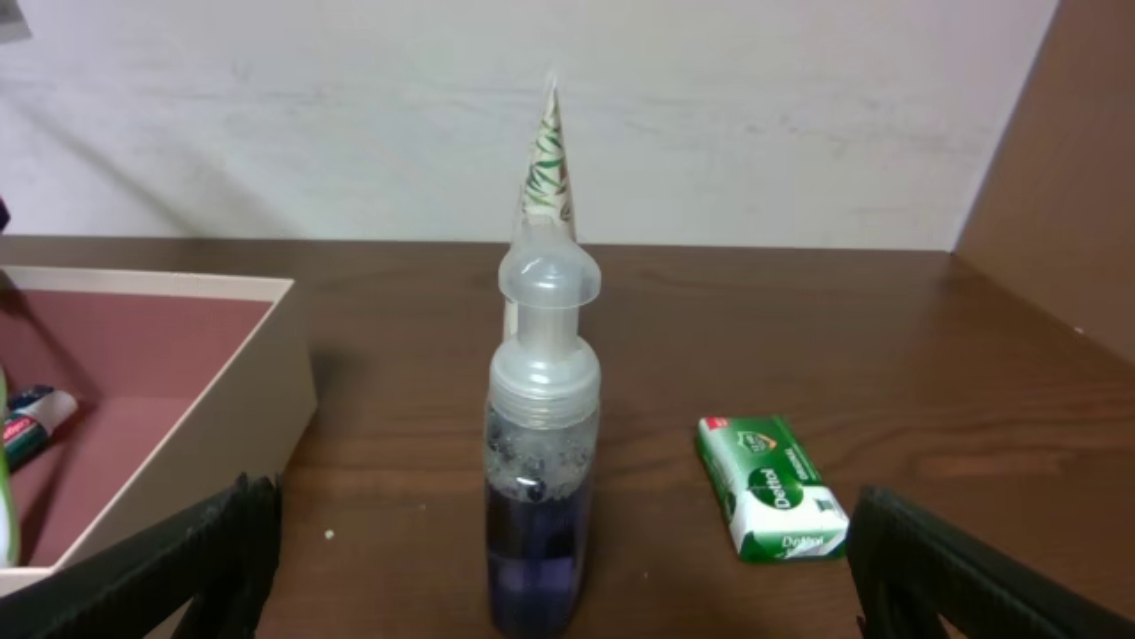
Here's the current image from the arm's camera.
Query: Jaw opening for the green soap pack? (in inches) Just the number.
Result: 2.1
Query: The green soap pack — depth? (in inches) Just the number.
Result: 11.1
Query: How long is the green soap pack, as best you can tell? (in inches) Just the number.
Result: 3.3
